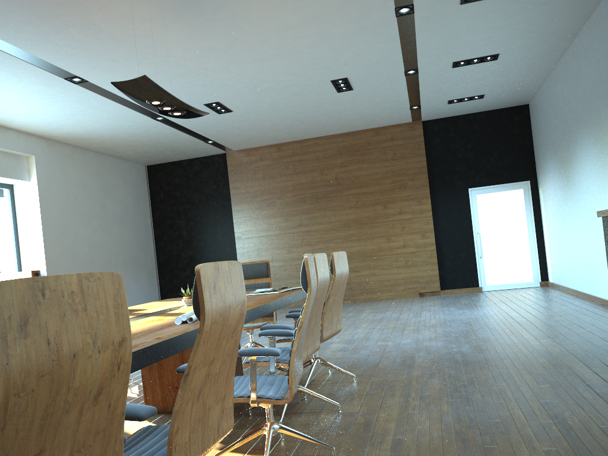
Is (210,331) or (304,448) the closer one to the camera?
(210,331)

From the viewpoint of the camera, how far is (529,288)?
1060cm

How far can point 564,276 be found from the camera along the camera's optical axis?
9286 millimetres

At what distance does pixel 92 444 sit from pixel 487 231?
10635mm

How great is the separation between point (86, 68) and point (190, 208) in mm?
6074

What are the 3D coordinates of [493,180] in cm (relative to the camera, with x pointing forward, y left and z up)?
(1085, -391, 148)

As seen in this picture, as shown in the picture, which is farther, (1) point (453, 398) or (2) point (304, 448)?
(1) point (453, 398)

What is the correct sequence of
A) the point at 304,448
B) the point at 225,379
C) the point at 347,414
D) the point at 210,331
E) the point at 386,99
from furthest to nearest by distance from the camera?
the point at 386,99, the point at 347,414, the point at 304,448, the point at 225,379, the point at 210,331

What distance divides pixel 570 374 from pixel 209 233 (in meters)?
9.48

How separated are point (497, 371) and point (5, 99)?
713 centimetres

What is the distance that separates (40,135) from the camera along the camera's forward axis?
9.19 meters

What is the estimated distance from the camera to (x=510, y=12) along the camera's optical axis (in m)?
6.19

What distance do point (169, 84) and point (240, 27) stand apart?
1.96m

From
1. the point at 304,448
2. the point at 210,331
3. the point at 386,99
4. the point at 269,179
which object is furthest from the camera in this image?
the point at 269,179

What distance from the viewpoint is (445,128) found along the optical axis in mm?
11056

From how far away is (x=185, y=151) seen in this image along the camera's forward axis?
38.0ft

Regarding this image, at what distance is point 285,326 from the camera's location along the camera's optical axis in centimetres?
344

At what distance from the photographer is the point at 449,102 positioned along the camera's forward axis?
9.87 meters

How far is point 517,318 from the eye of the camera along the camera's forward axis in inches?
273

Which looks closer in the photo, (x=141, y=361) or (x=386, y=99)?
(x=141, y=361)

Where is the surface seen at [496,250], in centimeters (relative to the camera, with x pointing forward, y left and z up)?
(1089, -399, 3)

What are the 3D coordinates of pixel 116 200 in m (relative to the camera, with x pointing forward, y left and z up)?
(11.34, 4.05, 1.12)

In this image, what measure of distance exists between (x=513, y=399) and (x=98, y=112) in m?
7.35
